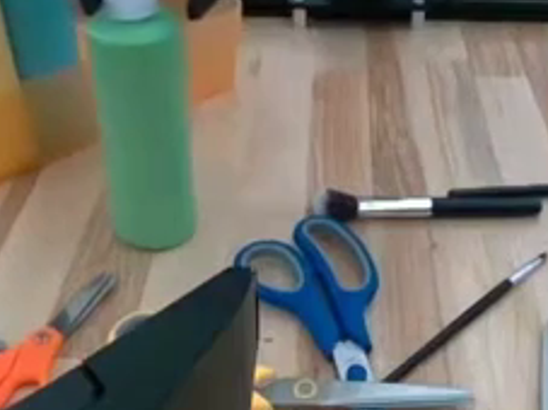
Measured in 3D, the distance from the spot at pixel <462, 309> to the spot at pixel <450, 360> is 3.7 centimeters.
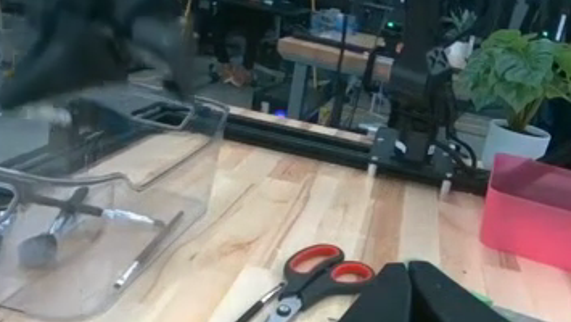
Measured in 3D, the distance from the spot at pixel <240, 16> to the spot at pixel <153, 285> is 379.2 centimeters.
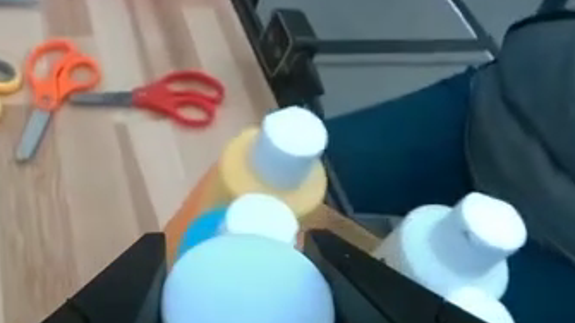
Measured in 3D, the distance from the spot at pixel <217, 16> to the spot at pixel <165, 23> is 5.4 centimeters.
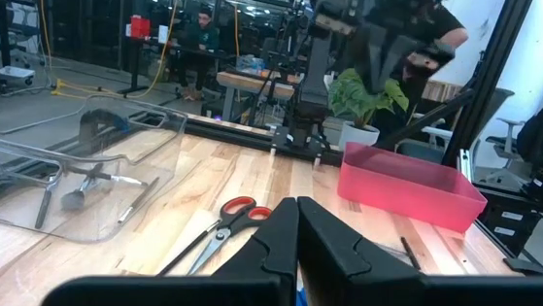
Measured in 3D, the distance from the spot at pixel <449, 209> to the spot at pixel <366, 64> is 34.2 centimeters.
